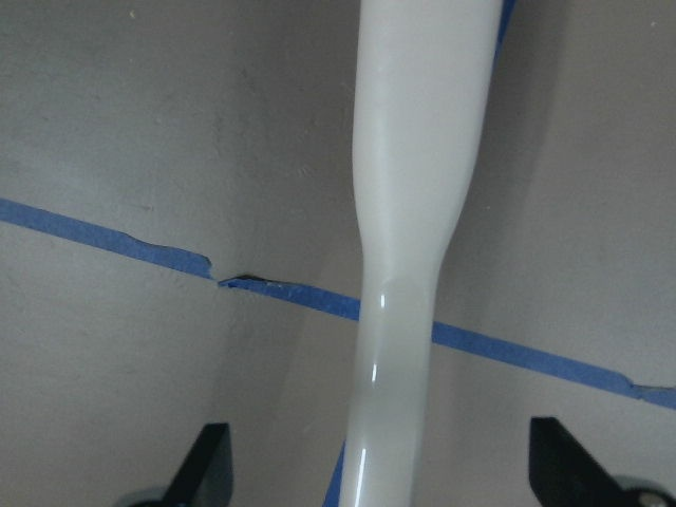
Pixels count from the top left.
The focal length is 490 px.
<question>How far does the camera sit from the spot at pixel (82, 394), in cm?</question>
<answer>That's 23.3 cm.</answer>
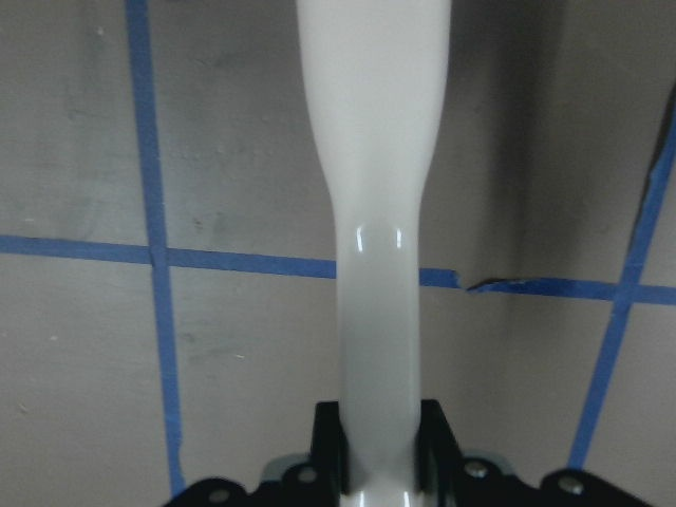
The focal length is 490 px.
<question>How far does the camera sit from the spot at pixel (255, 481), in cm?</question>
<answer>That's 30.5 cm.</answer>
